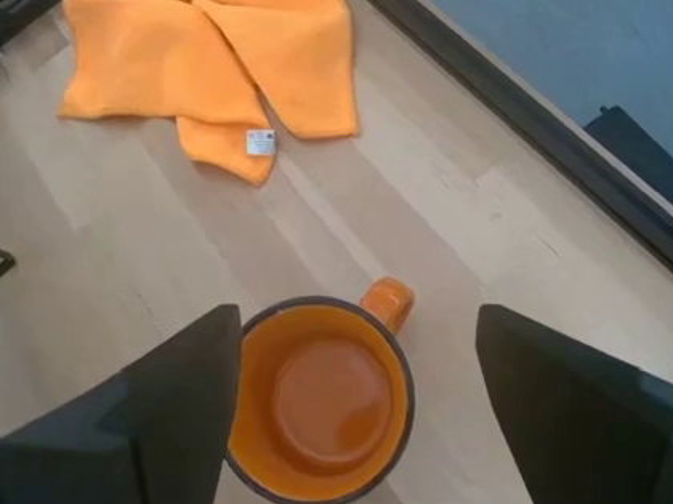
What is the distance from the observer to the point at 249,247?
1.370ft

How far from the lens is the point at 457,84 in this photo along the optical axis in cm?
43.0

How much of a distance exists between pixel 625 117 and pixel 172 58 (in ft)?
2.04

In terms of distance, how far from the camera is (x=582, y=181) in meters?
0.39

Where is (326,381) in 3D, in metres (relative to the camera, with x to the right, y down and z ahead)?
(-0.008, 0.090, 0.363)

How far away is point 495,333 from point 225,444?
54 mm

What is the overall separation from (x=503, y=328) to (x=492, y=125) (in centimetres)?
35.5

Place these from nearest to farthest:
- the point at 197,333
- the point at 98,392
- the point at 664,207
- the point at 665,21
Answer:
the point at 98,392, the point at 197,333, the point at 664,207, the point at 665,21

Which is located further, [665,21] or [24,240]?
[665,21]

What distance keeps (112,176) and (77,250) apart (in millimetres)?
73

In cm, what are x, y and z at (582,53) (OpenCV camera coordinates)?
(61.3, -49.7, 132.3)

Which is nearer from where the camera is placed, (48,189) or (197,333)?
(197,333)

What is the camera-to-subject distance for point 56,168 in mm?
469

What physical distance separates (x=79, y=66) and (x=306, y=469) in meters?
0.42

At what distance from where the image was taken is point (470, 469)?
1.146 ft

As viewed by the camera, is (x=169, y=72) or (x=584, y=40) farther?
(x=584, y=40)

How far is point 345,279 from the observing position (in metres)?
0.40

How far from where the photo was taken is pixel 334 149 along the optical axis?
1.415 ft

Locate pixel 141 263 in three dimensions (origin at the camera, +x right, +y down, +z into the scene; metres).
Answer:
(-0.164, 0.009, 0.428)

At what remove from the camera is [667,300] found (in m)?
0.36

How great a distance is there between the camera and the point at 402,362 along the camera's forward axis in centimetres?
28.5

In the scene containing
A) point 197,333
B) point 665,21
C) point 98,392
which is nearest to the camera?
point 98,392

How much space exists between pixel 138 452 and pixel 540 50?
149.2cm
